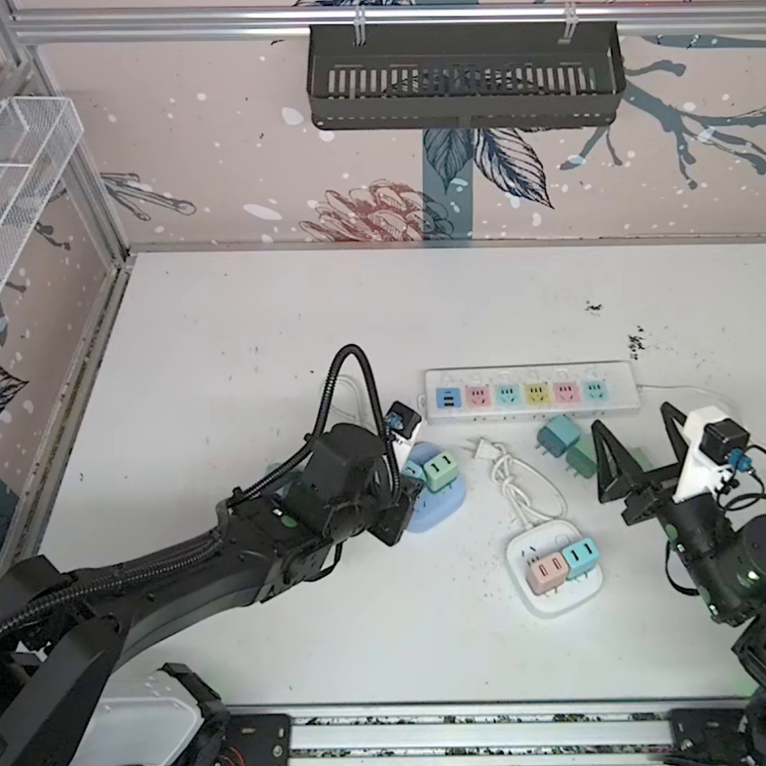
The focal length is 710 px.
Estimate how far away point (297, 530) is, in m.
0.646
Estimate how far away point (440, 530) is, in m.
0.904
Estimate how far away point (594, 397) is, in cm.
100.3
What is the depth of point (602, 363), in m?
1.038
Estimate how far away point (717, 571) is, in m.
0.616
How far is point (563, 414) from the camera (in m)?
0.990
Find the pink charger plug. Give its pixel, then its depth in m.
(548, 574), 0.799 m
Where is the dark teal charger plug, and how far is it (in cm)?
(558, 437), 96.4 cm
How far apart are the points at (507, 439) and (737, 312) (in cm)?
45.4
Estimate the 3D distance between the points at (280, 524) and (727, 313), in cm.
81.9
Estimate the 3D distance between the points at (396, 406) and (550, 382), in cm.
32.0
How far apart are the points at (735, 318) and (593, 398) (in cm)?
30.6
